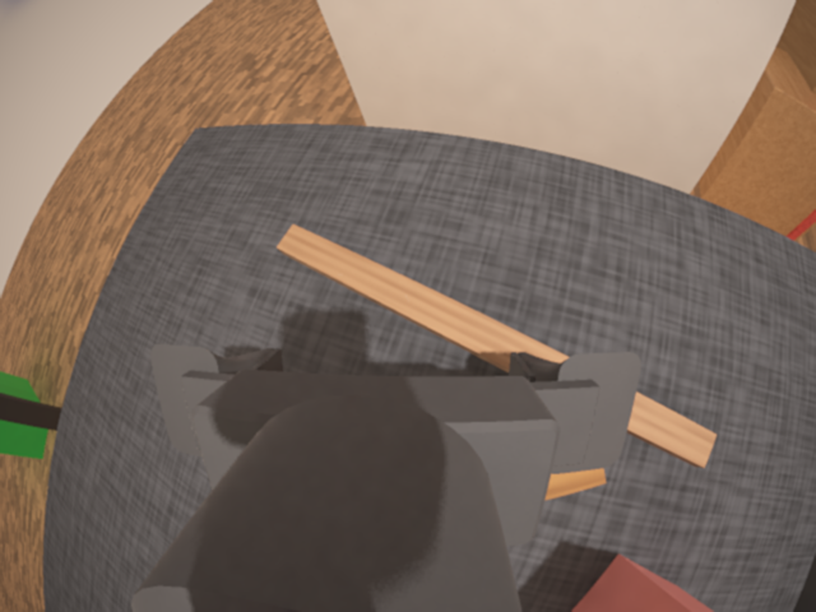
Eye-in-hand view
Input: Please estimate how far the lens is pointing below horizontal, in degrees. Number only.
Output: 67
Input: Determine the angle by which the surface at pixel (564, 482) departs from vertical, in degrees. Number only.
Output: 90
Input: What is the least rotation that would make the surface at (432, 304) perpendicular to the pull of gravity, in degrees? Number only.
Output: 0
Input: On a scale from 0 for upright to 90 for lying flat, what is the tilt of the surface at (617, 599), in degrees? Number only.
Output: 0
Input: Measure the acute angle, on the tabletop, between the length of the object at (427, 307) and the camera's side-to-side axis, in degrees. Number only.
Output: 31
